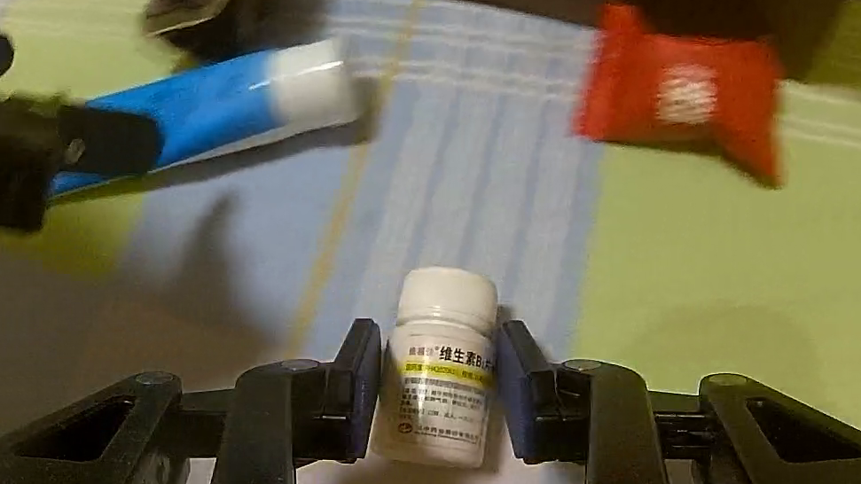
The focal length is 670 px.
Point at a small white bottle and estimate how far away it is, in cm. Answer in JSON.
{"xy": [437, 383], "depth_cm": 12.9}
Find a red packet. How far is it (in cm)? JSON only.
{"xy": [653, 90], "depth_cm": 19.2}
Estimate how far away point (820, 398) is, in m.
0.157
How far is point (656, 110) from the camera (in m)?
0.191
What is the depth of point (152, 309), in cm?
19.5
